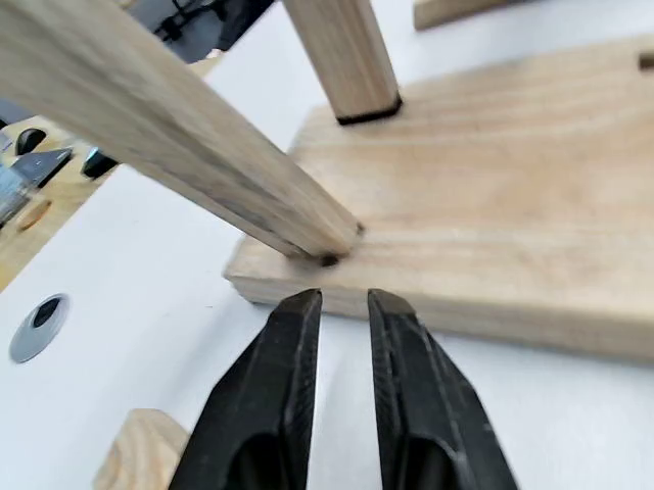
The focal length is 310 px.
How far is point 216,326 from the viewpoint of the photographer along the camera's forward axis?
0.19m

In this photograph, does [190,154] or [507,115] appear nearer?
[190,154]

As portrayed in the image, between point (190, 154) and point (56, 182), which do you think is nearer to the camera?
point (190, 154)

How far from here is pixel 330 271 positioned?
0.14 metres

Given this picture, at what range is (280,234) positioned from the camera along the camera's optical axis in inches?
4.83

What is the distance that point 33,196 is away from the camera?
0.47m

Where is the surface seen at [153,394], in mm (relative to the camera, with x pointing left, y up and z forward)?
(105, -72, 178)

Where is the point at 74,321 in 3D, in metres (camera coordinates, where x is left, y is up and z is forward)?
(0.213, -0.042, 0.251)

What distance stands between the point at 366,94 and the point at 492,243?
0.12 m

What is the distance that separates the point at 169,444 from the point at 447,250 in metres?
0.14

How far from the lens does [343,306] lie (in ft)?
0.46

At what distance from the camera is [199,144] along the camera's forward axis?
0.263 ft

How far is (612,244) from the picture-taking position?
0.10m

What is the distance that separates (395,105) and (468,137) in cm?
5.3

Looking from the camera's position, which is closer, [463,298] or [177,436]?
[463,298]

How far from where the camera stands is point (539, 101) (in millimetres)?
140

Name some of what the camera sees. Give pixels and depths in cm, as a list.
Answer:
- round grommet (40, 327): 26.5 cm
